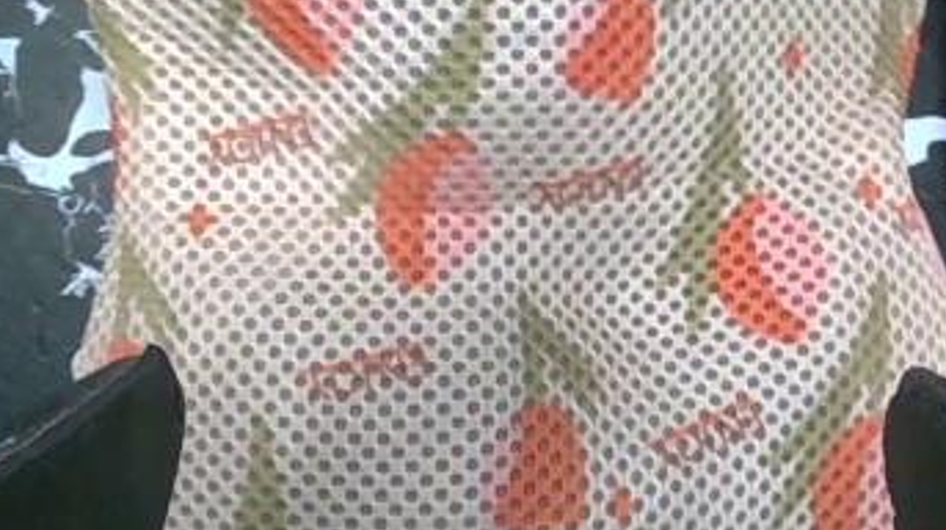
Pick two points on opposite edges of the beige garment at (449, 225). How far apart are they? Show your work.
True size ≈ 15.1 cm
Edges: (112, 236), (914, 211)
Apparent size = √((914 − 112)² + (236 − 211)²) = 802 px
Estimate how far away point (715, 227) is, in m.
0.220
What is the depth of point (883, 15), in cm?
24.0
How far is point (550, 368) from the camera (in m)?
0.211
